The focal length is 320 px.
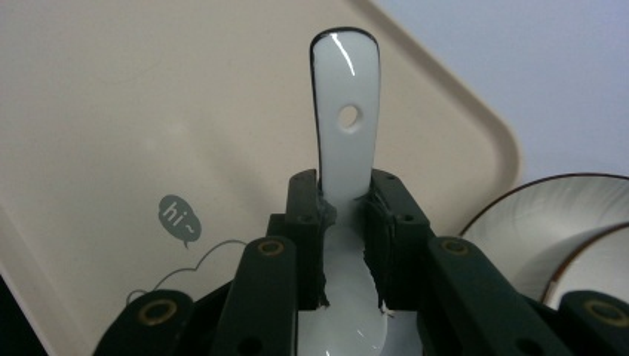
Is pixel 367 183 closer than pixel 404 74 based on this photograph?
Yes

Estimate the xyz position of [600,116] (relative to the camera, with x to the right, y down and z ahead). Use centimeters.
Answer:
(18.5, -3.9, 20.6)

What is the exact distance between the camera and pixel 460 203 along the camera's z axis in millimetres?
187

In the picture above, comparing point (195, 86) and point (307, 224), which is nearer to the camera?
point (307, 224)

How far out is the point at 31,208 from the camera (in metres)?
0.188

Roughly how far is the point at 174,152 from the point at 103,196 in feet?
0.158

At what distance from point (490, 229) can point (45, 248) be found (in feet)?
0.796

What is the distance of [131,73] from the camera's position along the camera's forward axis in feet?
0.690

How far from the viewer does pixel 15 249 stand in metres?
0.180

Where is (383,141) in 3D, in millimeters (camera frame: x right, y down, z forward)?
(43, -22, 198)

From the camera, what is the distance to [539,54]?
0.218m

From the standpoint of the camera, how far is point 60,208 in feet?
0.616

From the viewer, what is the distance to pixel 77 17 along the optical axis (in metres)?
0.222

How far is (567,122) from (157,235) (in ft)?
0.860

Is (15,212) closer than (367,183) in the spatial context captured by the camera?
No

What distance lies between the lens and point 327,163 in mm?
93

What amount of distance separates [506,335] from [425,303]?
0.089ft
